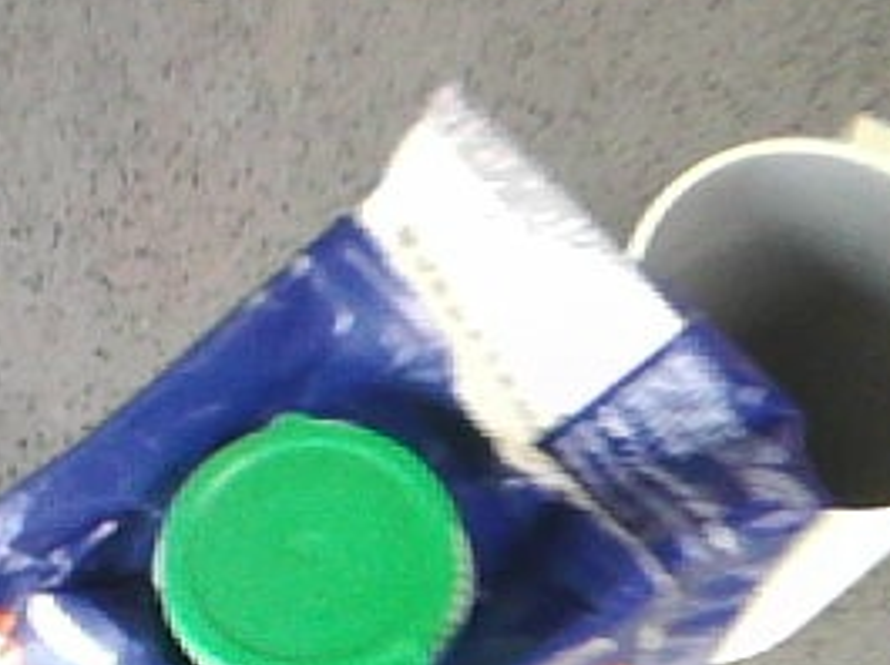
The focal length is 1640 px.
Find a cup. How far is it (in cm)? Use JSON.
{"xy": [827, 260], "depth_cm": 35.6}
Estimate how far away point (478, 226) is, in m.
0.182
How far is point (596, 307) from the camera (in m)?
0.184
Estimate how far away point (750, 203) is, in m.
0.343
